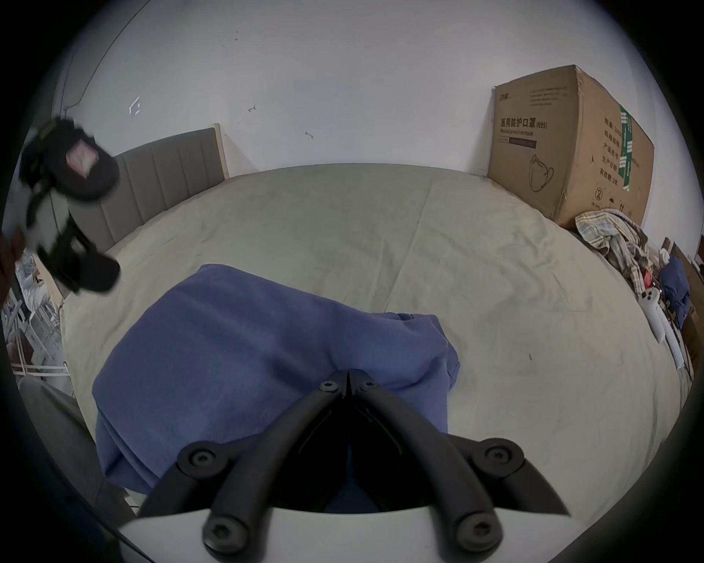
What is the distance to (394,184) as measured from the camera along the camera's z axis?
521 mm

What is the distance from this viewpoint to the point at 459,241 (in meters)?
0.264

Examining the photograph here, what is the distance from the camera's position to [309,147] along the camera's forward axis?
931 millimetres

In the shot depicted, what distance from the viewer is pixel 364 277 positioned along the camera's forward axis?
21.0cm

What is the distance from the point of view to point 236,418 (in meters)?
0.088

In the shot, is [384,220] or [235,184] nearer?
[384,220]

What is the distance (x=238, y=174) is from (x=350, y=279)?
1.301m

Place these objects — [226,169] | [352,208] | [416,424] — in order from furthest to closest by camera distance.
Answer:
[226,169], [352,208], [416,424]

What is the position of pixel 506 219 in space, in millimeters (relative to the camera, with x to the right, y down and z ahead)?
(319, -129, 342)

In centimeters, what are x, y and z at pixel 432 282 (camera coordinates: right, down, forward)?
(8.0, 0.0, 20.0)

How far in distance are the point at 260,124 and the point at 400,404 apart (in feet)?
4.343

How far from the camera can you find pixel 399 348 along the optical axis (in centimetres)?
10.9

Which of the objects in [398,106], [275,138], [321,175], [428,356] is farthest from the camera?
[275,138]

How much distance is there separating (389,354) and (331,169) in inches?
32.31

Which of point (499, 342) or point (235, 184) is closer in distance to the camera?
point (499, 342)

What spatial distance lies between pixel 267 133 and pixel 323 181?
2.392 feet

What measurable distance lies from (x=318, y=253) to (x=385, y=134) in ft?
3.008

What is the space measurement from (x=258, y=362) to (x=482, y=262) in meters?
0.254

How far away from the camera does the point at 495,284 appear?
0.632 ft

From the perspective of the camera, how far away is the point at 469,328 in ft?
0.501

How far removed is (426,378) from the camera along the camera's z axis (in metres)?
0.104

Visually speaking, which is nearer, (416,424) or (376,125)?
(416,424)

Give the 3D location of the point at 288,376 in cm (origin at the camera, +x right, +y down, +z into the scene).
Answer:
(-3.6, 5.4, 10.7)
